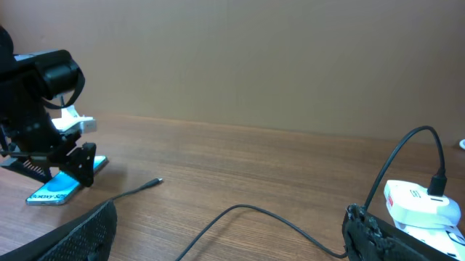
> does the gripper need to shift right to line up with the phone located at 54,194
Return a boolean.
False
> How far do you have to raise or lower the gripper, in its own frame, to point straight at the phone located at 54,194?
Down 195 millimeters
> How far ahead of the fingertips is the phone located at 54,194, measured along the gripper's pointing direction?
About 243 millimeters
